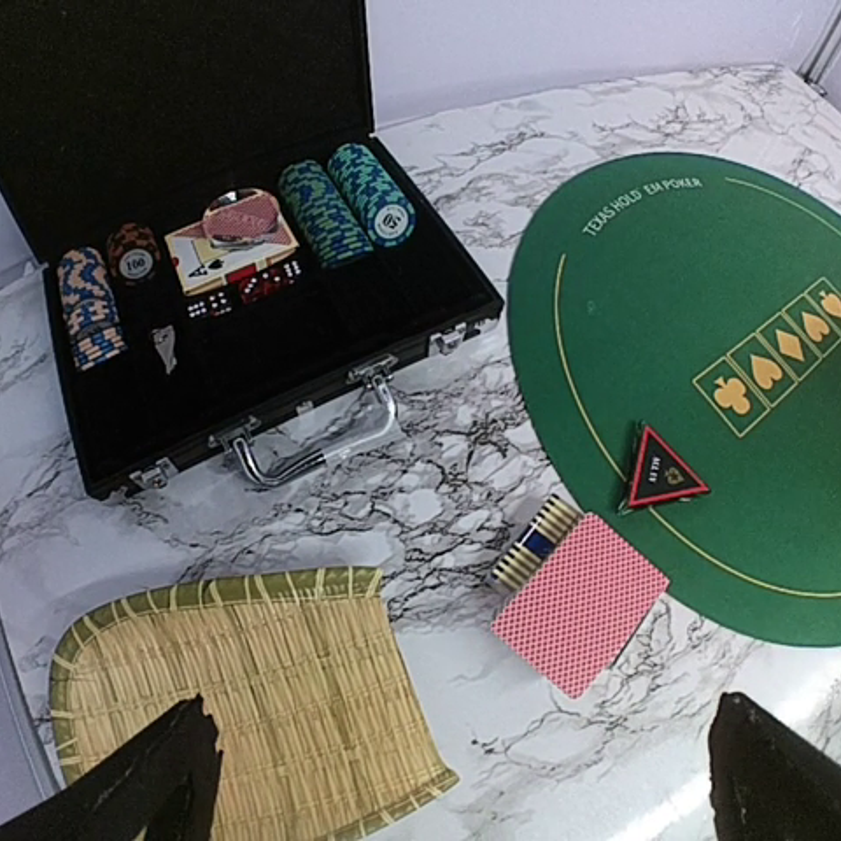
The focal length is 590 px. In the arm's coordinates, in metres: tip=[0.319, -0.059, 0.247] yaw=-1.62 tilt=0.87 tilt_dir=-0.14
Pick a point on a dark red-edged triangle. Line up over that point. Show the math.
Dark red-edged triangle: pixel (664, 477)
Going straight down, the gripper lands at: (420, 706)
Error right in the picture: about 0.160 m
Error up in the picture: about 0.136 m
Picture right, in the arm's axes = (cos(yaw), sin(yaw)) = (cos(-1.62), sin(-1.62)) = (-0.049, -0.999)
Picture up, in the arm's axes = (-sin(yaw), cos(yaw)) = (0.999, -0.049)
Move = error right * picture right + error up * picture up = 0.160 * (-0.049, -0.999) + 0.136 * (0.999, -0.049) = (0.128, -0.167) m
Goal = tip + move = (0.319, -0.059) + (0.128, -0.167) = (0.447, -0.226) m
Length of the move = sqrt(0.128^2 + (-0.167)^2) = 0.210 m
Already lined up (within 0.02 m)? 0.210 >= 0.02, so no
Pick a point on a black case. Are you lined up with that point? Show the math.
Black case: pixel (116, 113)
Going straight down, the gripper lands at: (420, 706)
Error right in the picture: about -0.219 m
Error up in the picture: about 0.345 m
Picture right, in the arm's axes = (cos(yaw), sin(yaw)) = (cos(-1.62), sin(-1.62)) = (-0.049, -0.999)
Picture up, in the arm's axes = (-sin(yaw), cos(yaw)) = (0.999, -0.049)
Move = error right * picture right + error up * picture up = -0.219 * (-0.049, -0.999) + 0.345 * (0.999, -0.049) = (0.355, 0.202) m
Goal = tip + move = (0.319, -0.059) + (0.355, 0.202) = (0.674, 0.143) m
Length of the move = sqrt(0.355^2 + 0.202^2) = 0.408 m
Lined up (within 0.02 m)? 0.408 >= 0.02, so no
